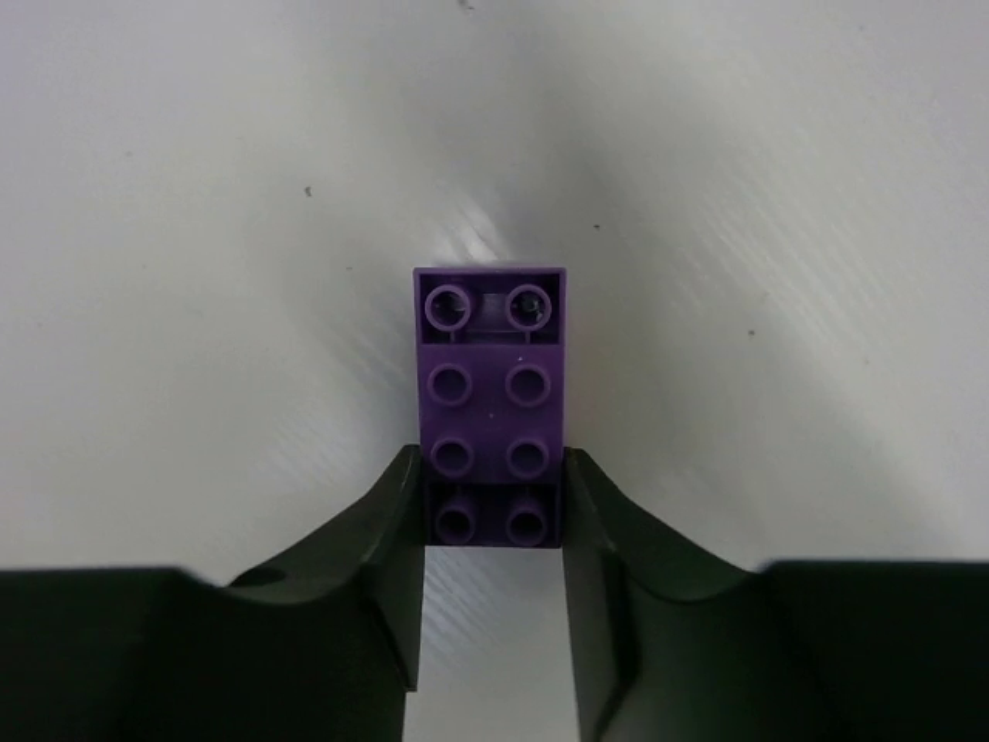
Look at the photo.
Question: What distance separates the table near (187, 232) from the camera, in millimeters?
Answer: 145

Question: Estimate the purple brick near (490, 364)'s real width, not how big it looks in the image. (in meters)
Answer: 0.031

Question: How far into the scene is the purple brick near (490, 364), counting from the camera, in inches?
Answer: 5.1

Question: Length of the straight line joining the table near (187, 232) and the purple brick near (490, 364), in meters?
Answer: 0.082

